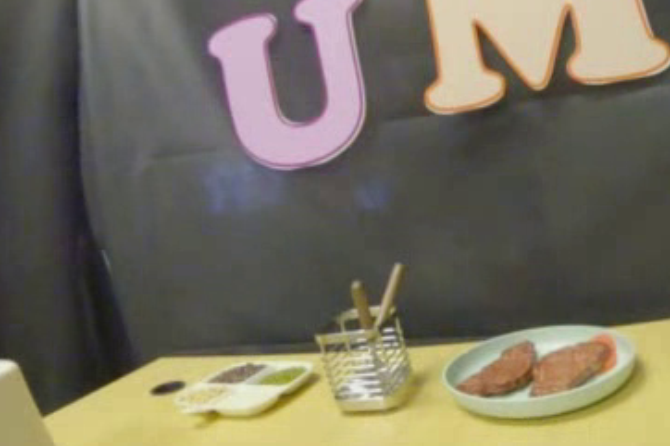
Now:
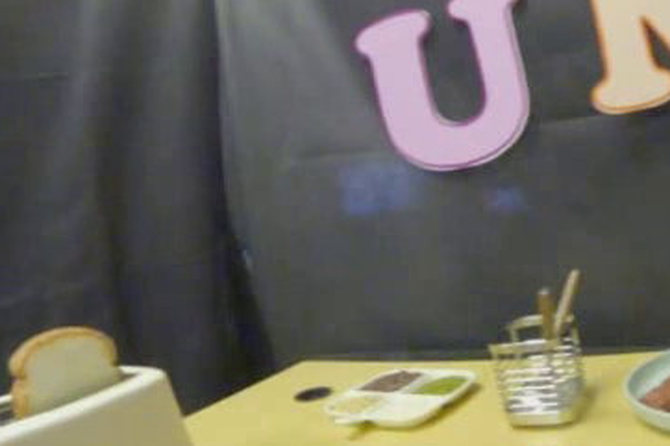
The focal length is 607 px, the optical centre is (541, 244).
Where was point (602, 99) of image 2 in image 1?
[433, 100]
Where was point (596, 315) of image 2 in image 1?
[431, 307]
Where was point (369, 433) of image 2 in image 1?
[213, 422]
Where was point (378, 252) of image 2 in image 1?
[225, 250]
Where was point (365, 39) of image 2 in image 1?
[217, 42]
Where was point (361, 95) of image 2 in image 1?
[212, 96]
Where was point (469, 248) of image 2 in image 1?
[308, 246]
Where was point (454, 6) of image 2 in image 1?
[300, 10]
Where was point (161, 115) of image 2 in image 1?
[27, 118]
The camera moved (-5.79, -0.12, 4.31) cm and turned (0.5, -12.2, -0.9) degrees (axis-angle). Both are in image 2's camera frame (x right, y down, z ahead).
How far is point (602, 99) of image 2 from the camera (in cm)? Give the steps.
Match in image 1: (433, 100)
Lens distortion: too large to triangulate
Estimated depth ≈ 87.3 cm
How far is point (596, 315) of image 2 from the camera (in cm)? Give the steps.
Match in image 1: (431, 307)
Lens distortion: too large to triangulate
Estimated depth ≈ 92.6 cm
